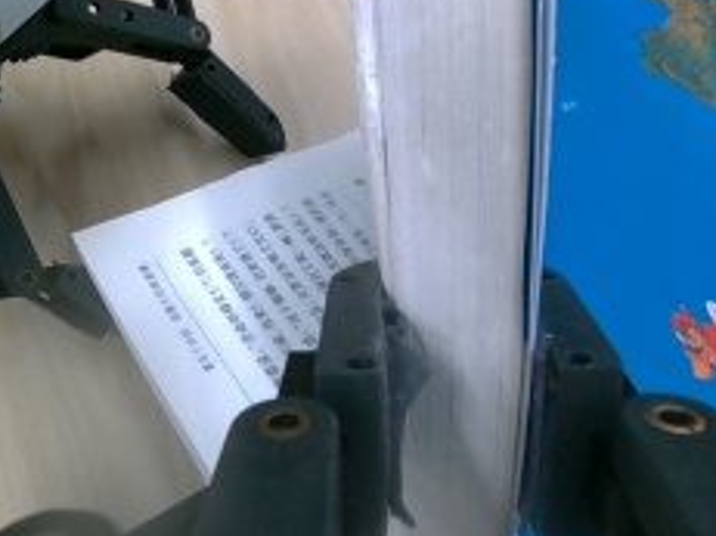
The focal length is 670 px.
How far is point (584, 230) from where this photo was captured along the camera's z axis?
239mm

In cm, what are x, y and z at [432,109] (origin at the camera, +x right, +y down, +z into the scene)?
(1.0, -2.0, 8.5)

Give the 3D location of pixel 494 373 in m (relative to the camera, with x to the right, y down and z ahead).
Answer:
(0.018, 0.014, 0.089)

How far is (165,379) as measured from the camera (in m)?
0.21

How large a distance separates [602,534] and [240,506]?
0.05m

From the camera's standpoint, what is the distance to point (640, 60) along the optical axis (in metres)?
0.27

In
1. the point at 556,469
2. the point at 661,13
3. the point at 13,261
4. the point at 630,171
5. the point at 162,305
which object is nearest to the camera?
the point at 556,469

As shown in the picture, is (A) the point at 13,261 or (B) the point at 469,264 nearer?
(B) the point at 469,264

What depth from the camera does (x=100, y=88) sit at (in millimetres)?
269

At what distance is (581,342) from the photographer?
82 mm

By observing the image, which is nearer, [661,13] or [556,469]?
[556,469]

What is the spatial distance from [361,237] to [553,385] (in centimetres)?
15.3

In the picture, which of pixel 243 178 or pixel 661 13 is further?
pixel 661 13

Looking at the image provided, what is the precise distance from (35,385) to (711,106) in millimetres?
267

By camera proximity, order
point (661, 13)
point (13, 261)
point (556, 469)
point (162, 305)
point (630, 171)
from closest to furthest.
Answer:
point (556, 469) → point (13, 261) → point (162, 305) → point (630, 171) → point (661, 13)

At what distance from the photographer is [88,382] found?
22.2 cm

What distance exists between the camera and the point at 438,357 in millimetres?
92

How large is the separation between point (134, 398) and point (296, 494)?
175 mm

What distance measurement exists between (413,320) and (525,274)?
17 mm

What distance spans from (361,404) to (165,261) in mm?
160

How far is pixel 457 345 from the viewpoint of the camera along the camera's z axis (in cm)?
9.1

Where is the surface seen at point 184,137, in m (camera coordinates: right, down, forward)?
(-0.066, -0.050, 0.259)

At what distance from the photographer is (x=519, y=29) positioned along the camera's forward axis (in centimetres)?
7.9
